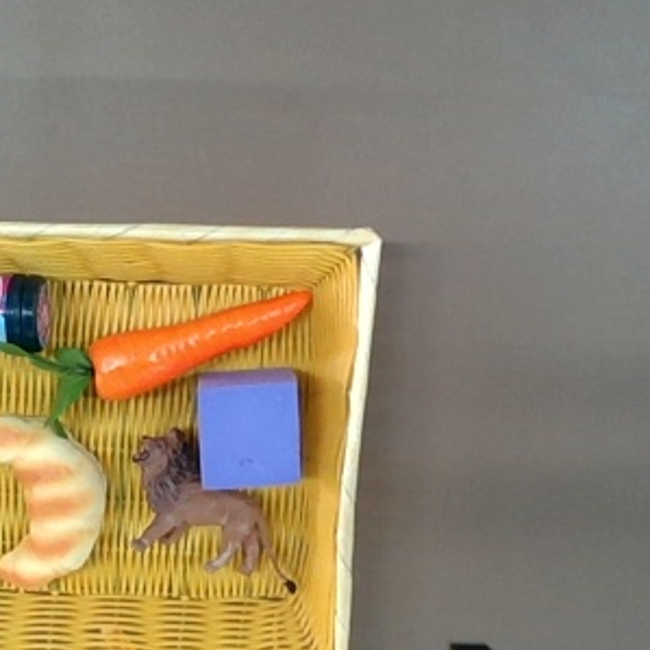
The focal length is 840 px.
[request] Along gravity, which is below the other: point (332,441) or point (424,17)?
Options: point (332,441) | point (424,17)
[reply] point (424,17)
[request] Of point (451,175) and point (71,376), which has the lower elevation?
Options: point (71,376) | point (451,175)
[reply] point (451,175)
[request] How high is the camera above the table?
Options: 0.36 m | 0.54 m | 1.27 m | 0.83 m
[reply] 0.54 m
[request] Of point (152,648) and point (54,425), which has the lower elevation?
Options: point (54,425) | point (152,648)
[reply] point (54,425)
